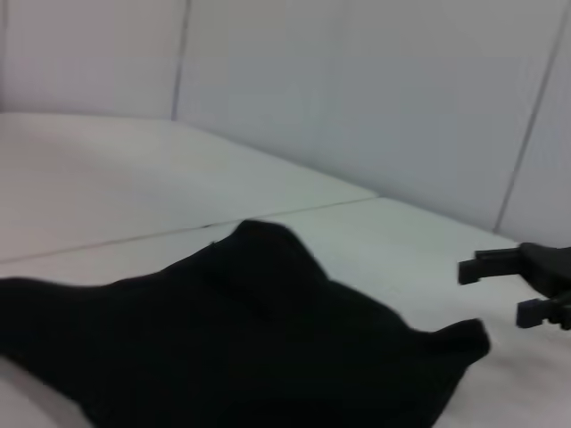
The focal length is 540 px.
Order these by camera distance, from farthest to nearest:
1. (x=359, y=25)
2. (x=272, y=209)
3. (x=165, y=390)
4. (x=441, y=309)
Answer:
(x=359, y=25) → (x=272, y=209) → (x=441, y=309) → (x=165, y=390)

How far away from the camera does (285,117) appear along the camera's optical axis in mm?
1059

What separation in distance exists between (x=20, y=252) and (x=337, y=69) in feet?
2.239

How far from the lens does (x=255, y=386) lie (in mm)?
334

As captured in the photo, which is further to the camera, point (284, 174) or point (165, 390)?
point (284, 174)

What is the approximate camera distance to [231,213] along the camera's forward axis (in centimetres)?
68.8

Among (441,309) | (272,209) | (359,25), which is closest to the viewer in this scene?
(441,309)

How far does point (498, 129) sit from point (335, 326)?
0.572 m

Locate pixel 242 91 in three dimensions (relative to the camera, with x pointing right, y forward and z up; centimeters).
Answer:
(-7.6, 110.5, 25.5)

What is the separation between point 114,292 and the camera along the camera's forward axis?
404 mm

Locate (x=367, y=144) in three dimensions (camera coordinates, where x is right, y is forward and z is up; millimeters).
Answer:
(157, 977, 131)

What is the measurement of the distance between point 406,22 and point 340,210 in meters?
0.351

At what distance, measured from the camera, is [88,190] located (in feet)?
2.167

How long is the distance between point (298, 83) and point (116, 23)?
36.9 cm

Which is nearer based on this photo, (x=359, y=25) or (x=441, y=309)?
(x=441, y=309)

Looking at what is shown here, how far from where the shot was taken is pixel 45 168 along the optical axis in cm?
71.1

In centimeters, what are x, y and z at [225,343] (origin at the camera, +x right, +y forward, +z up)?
(-3.7, 37.0, -8.6)

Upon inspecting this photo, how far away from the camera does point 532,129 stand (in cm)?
82.9

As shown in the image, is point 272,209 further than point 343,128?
No

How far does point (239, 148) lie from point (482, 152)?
0.461m

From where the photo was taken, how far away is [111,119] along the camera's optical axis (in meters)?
1.119

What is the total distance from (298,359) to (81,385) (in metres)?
0.138

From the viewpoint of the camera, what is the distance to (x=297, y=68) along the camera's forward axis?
102.9 centimetres
